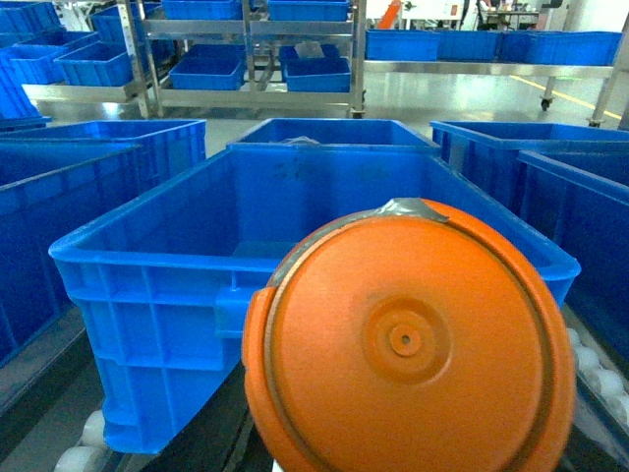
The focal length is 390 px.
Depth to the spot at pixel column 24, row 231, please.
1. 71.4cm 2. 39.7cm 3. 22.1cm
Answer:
2
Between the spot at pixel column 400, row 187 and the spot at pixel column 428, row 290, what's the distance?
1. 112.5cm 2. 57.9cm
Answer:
2
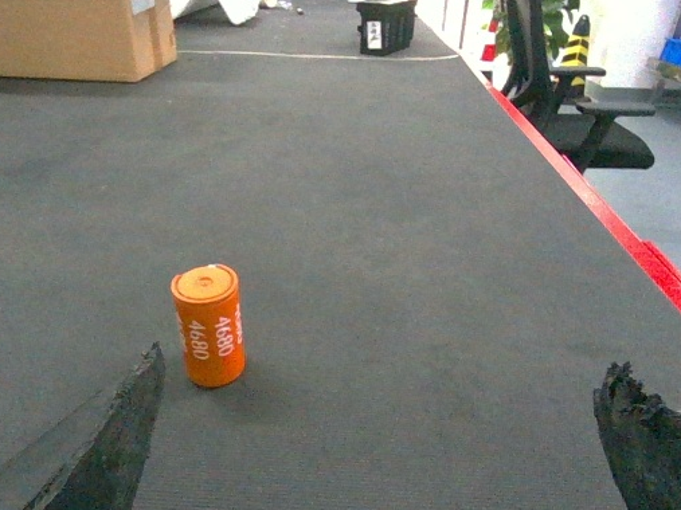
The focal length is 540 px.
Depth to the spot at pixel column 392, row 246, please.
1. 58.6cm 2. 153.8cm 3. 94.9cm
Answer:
1
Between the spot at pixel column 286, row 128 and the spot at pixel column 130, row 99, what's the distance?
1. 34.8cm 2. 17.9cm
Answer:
1
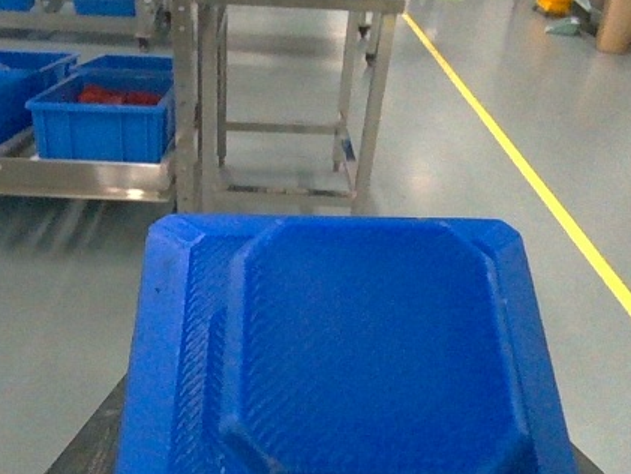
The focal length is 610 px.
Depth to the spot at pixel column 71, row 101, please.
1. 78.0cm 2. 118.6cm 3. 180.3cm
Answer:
3
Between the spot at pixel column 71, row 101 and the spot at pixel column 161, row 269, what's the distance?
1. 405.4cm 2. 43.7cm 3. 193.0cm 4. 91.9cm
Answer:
3
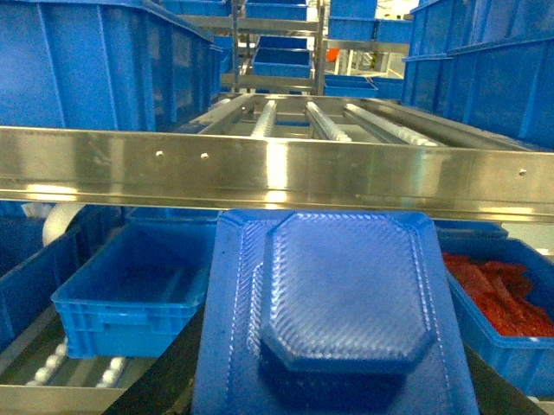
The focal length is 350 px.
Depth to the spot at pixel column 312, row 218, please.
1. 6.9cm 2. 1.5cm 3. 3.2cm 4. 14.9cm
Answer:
1
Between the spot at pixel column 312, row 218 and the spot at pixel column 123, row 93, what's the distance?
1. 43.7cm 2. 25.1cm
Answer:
1
